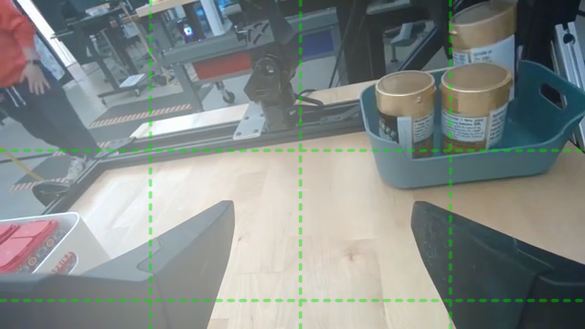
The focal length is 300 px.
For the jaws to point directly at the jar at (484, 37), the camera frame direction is up.
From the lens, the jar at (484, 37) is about 11.1 inches away.
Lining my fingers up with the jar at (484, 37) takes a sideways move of 6.7 inches right.
